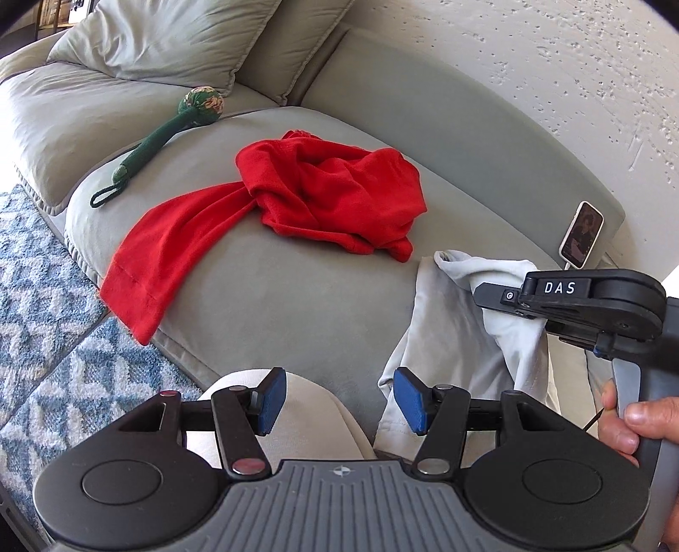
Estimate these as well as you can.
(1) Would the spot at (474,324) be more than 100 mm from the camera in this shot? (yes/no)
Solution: yes
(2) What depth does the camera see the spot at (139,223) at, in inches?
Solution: 9.6 in
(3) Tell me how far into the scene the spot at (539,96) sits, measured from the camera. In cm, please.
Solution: 56.4 cm
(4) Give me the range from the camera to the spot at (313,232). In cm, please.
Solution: 29.0 cm
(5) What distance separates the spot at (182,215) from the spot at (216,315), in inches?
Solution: 3.8 in
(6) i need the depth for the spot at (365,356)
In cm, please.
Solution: 24.5 cm
